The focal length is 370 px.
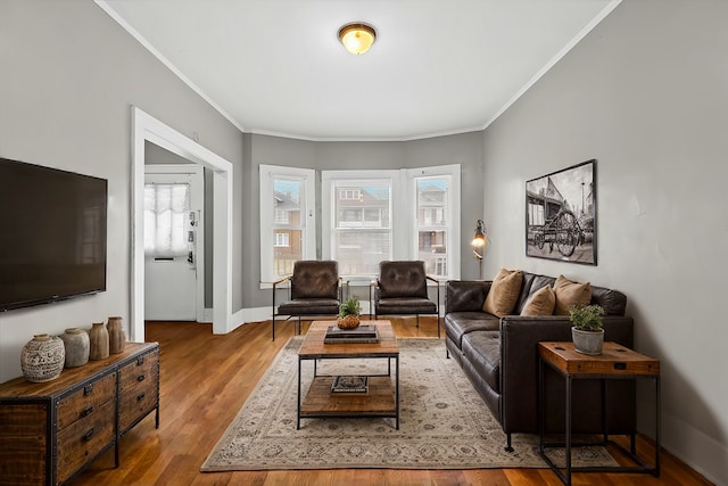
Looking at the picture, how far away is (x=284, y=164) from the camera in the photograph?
218 inches

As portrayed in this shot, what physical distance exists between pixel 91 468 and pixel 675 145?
366 cm

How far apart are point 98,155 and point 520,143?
12.7 ft

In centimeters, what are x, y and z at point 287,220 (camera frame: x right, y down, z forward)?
(-116, -34, 559)

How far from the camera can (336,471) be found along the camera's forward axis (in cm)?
197

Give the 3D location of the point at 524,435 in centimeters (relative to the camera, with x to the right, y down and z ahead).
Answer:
(101, 121, 232)

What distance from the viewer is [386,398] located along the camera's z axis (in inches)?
100

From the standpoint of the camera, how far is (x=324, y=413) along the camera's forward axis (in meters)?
2.37

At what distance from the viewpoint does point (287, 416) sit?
101 inches

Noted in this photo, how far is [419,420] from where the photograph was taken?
8.14 ft

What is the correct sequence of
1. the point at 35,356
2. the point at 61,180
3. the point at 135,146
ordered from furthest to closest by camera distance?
1. the point at 135,146
2. the point at 61,180
3. the point at 35,356

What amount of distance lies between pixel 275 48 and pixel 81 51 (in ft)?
4.43

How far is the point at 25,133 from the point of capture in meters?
1.94

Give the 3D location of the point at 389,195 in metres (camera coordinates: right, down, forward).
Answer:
(0.40, -0.75, 5.79)

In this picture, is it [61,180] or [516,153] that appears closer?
[61,180]

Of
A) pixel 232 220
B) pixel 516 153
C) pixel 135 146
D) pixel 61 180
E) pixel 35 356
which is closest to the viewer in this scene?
pixel 35 356

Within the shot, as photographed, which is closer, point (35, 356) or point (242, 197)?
point (35, 356)

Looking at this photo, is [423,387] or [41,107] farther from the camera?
[423,387]

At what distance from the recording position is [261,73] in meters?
3.54

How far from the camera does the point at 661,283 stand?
7.07ft

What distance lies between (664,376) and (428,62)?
2.92m

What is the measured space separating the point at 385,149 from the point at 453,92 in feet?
6.14

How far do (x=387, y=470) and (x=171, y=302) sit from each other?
4.61m
